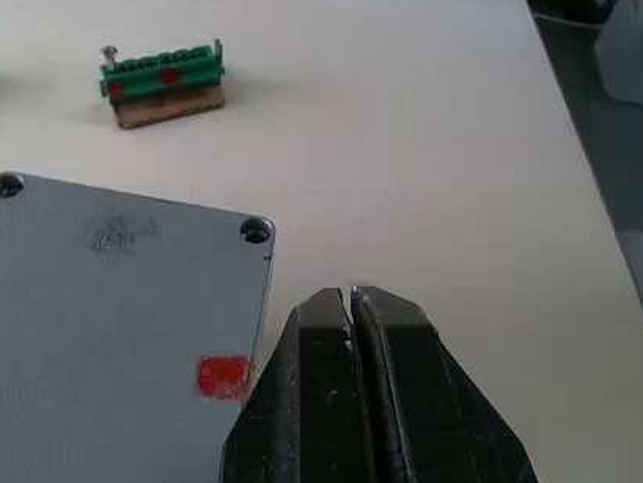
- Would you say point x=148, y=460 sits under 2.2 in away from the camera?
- No.
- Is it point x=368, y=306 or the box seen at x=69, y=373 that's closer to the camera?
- Point x=368, y=306.
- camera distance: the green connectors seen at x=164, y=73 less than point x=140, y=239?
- No.
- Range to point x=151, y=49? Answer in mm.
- 264 mm.
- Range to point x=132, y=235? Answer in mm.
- 146 mm.
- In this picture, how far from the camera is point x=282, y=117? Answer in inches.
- 9.9 in.
